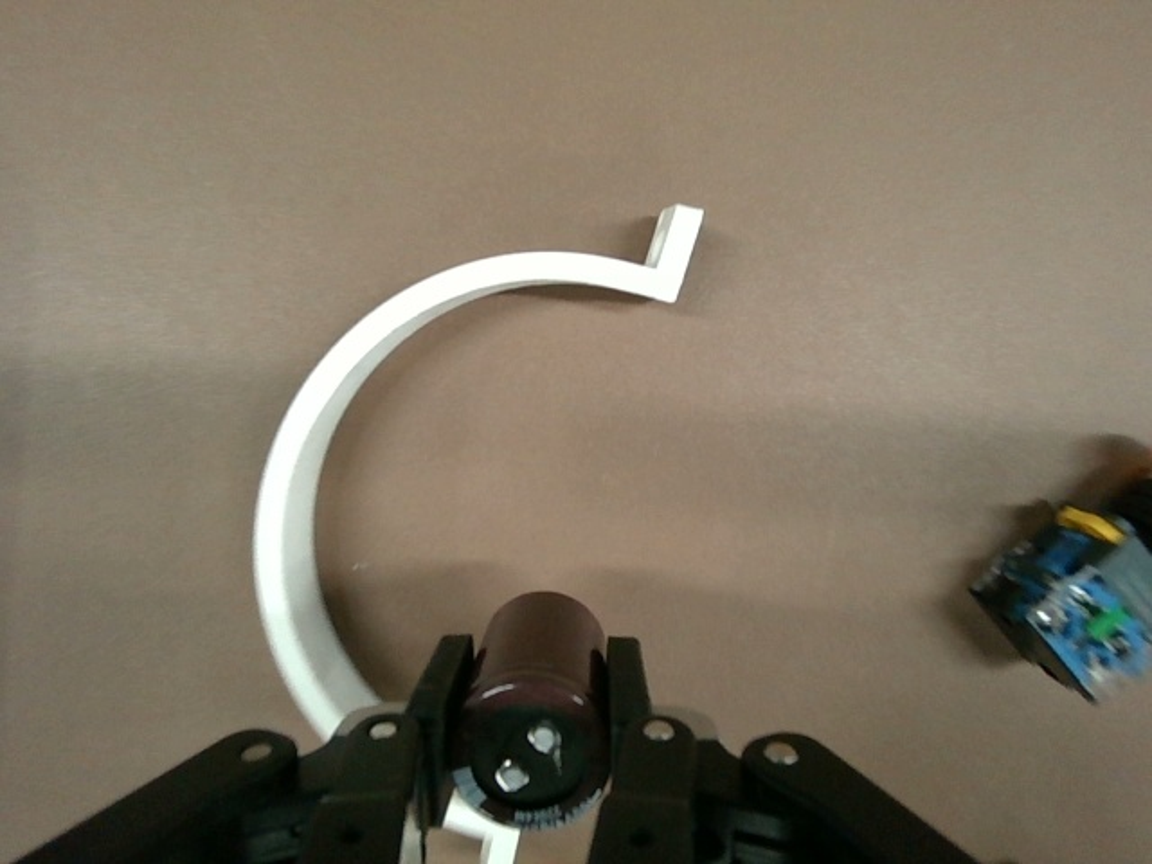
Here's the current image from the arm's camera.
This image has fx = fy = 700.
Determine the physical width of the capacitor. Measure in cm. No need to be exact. 3
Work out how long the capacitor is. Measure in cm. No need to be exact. 5
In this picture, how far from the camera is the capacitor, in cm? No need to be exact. 12
